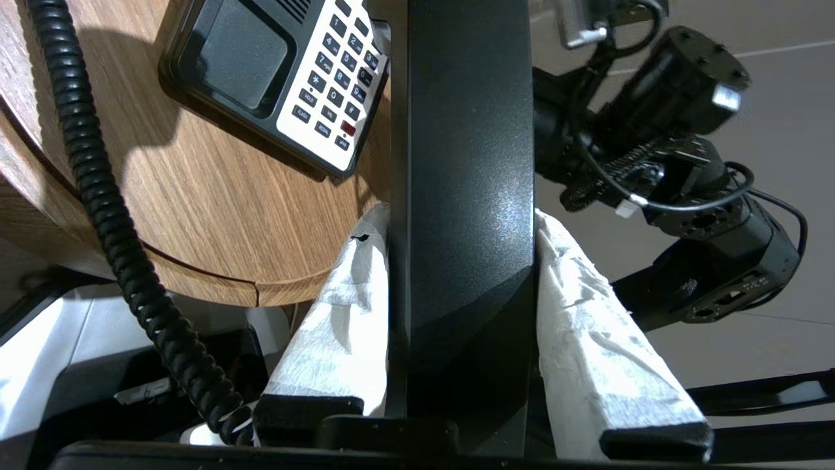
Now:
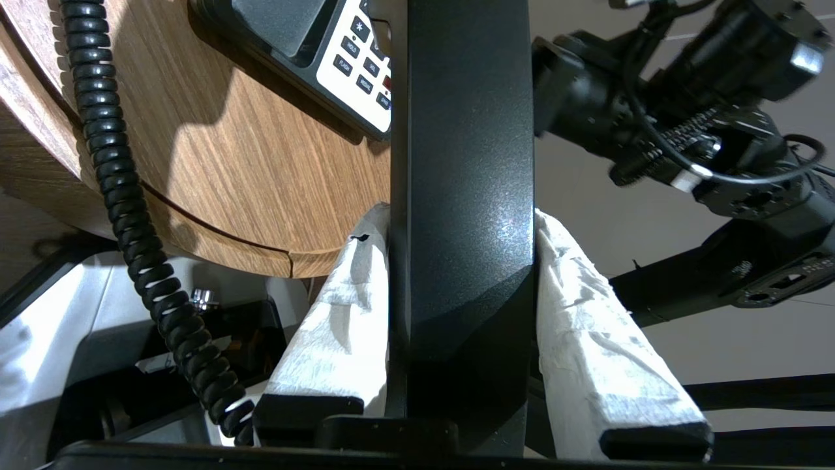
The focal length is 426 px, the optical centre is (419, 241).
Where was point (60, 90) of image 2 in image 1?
[40, 145]
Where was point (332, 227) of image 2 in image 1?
[297, 258]
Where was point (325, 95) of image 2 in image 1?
[285, 141]
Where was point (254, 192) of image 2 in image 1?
[221, 229]
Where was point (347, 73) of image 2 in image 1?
[305, 120]
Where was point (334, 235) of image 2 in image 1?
[300, 265]
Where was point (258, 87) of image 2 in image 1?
[223, 135]
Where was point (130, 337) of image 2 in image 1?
[109, 369]
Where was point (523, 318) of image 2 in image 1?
on the gripper
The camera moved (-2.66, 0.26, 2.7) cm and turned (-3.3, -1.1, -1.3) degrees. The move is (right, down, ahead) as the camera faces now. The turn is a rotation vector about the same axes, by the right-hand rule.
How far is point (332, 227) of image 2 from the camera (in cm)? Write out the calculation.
Same point in image 1: (297, 258)
Lens distortion: small
With the camera's turn undone = (297, 258) rotated by (3.3, 1.1, 1.3) degrees = (306, 231)
Shift in x = 306 - 332 = -26 px
Pixels from centre = 306 - 419 = -113 px
Depth = (focal length * move right - pixels from centre * move ahead) / shift = (426 * (-2.66) - (-113) * 2.7) / (-26) = (-1133.16 - (-305.1)) / (-26) = -828.06 / (-26) = 31.8 cm
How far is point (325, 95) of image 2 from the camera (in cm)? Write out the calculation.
Same point in image 1: (285, 141)
Lens distortion: small
With the camera's turn undone = (285, 141) rotated by (3.3, 1.1, 1.3) degrees = (295, 112)
Shift in x = 295 - 325 = -30 px
Pixels from centre = 295 - 419 = -124 px
Depth = (focal length * move right - pixels from centre * move ahead) / shift = (426 * (-2.66) - (-124) * 2.7) / (-30) = (-1133.16 - (-334.8)) / (-30) = -798.36 / (-30) = 26.6 cm
